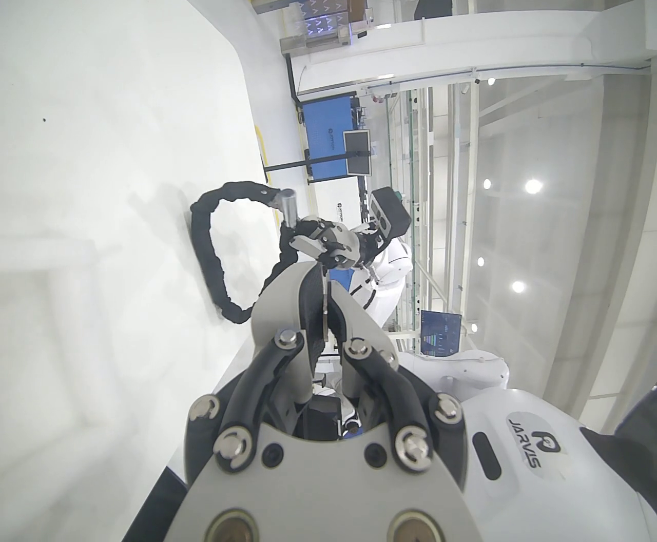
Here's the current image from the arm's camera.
dist the key at <325, 308> to the spot at pixel <71, 368>	21 centimetres.
the key at <325, 308> camera distance	12 centimetres.
the spot at pixel <211, 451>/the spot at pixel <332, 70> farther from lens	The spot at pixel <332, 70>.
farther object (the spot at pixel <71, 368> | the spot at pixel <258, 115>)	The spot at pixel <258, 115>.
